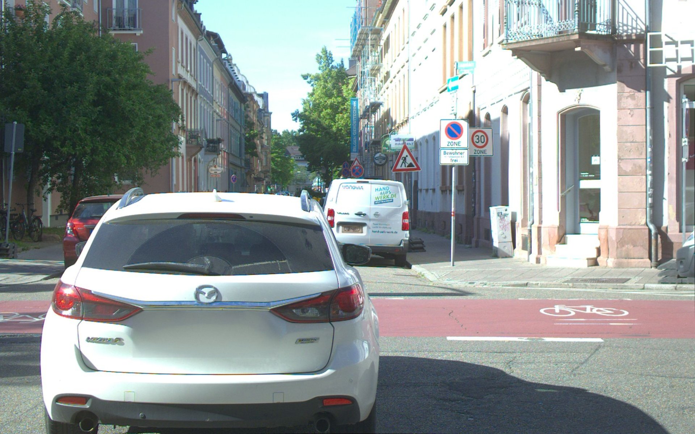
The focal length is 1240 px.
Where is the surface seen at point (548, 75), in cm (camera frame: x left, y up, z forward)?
(-397, 267, 2430)

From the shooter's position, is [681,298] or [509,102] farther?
[509,102]

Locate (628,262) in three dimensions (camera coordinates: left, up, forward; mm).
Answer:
(-5181, -909, 22685)

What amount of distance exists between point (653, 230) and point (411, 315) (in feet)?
31.7

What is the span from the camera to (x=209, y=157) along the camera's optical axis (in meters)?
79.7

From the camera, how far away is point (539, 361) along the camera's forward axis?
35.1 ft

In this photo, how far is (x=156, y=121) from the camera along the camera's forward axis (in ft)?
121

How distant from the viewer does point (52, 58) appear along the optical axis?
118 feet

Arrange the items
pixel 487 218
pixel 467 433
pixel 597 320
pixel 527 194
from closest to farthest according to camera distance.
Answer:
pixel 467 433, pixel 597 320, pixel 527 194, pixel 487 218

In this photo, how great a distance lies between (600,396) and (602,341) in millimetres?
3000

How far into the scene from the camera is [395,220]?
87.0 ft

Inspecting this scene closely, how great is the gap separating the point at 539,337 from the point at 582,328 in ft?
2.70

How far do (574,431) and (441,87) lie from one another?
39.2 metres

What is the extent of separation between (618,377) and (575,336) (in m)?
2.53

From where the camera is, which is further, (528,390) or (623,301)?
(623,301)

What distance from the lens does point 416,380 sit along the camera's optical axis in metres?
9.83

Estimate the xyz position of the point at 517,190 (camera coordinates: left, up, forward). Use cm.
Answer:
(-412, 52, 2955)

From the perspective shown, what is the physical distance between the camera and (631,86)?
22.7 m

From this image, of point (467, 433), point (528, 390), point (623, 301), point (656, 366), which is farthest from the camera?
point (623, 301)

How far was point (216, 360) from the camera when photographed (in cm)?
598

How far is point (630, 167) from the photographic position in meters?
22.7

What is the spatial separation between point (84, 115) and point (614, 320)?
79.0ft

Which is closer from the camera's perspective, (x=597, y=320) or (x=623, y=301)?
(x=597, y=320)
